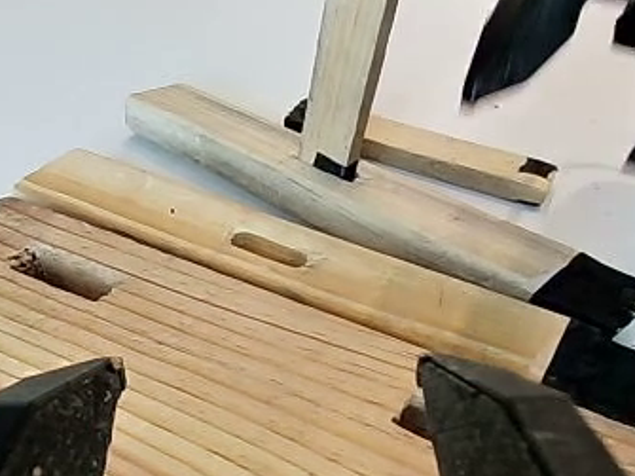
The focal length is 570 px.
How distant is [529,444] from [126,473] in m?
0.105

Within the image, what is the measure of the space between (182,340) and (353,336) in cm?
5.3

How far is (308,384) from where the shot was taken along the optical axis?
162 mm

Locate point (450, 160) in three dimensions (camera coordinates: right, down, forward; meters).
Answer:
(0.060, -0.034, 0.283)

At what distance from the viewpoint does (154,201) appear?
0.220m

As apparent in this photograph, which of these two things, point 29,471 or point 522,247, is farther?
point 522,247

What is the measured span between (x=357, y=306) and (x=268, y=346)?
0.035m

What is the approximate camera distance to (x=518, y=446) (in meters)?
0.066

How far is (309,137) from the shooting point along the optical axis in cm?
25.6

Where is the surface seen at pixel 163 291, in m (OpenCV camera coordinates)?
(-0.051, 0.017, 0.186)

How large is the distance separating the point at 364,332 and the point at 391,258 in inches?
1.48

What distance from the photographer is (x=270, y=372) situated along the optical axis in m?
0.164

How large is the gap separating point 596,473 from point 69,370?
0.073 metres

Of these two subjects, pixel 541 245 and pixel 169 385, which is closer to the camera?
pixel 169 385

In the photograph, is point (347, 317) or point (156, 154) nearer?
point (347, 317)

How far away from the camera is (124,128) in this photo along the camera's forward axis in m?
0.300

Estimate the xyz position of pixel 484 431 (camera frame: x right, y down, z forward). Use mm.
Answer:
(22, 25, 74)

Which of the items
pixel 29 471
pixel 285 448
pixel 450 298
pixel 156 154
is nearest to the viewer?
pixel 29 471

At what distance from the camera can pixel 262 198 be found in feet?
0.864

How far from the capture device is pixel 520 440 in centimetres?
6.6

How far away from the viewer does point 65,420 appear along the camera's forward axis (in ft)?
0.236

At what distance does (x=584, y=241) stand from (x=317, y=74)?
13.4cm

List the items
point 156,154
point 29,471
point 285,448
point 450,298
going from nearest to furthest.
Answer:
point 29,471
point 285,448
point 450,298
point 156,154
